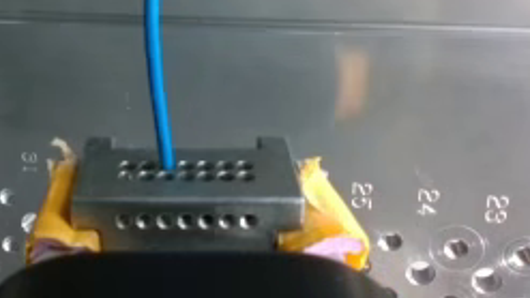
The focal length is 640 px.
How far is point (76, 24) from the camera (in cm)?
22.4
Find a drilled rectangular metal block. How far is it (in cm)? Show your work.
Pixel: (217, 204)
Endpoints: (74, 194), (301, 194)
Apparent span = 301 - 74 = 227 px
Actual span ≈ 4.0 cm
Depth = focal length * actual span / apparent span = 640 * 4.0 / 227 = 11.3 cm
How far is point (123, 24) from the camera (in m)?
0.219
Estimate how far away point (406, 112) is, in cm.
20.1
